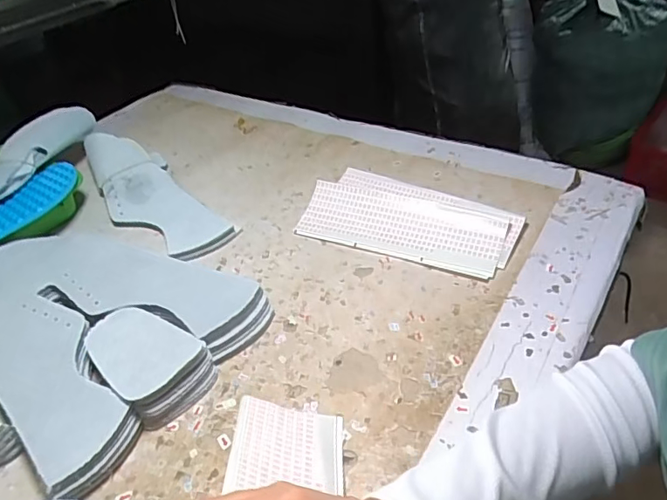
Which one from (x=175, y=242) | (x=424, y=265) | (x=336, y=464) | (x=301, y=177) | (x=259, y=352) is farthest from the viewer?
(x=301, y=177)

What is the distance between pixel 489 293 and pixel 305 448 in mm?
211

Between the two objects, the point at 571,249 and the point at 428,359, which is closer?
the point at 428,359

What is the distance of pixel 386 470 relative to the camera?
34.2cm

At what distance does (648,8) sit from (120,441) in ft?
6.339

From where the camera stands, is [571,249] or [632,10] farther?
[632,10]

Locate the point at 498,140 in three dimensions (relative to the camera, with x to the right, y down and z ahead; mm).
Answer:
(621, -414, 1988)

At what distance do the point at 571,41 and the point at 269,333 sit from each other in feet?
5.694

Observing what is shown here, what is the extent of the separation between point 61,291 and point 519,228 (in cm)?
43.0

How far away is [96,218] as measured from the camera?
60.1 cm

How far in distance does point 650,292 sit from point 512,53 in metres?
0.920

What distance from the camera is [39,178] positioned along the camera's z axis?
23.20 inches

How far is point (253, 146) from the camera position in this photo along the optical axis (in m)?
0.676

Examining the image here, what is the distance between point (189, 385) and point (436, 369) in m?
0.191

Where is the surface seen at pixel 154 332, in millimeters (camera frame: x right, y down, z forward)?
(-144, 66, 420)

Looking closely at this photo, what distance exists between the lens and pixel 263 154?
26.37 inches

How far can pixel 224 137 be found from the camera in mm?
719

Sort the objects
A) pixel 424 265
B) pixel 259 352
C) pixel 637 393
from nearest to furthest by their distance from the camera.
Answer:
pixel 637 393 → pixel 259 352 → pixel 424 265

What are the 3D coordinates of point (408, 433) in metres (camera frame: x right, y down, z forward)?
(0.052, 0.128, 0.362)

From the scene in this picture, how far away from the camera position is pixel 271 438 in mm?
344

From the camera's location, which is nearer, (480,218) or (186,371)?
(186,371)

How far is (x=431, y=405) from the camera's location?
379 millimetres

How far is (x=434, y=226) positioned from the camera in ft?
1.682
